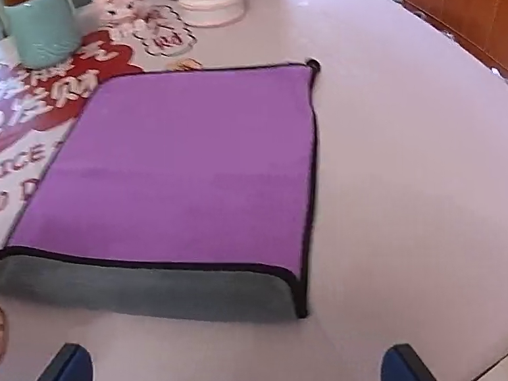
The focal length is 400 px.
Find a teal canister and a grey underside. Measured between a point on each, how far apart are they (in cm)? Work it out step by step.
Teal canister: at (39, 10), depth ≈ 48.5 cm
Grey underside: at (163, 293), depth ≈ 30.4 cm
Gap in the image plane ≈ 45.3 cm
Depth gap = 48.5 - 30.4 = 18.1 cm
Total distance = sqrt(gap in the image plane^2 + depth gap^2) = sqrt(45.3^2 + 18.1^2) = 48.8 cm
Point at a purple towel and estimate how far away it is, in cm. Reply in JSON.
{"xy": [174, 201], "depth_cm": 36.6}
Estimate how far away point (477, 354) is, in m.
0.262
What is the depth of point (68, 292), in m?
0.309
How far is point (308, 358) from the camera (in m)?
0.278
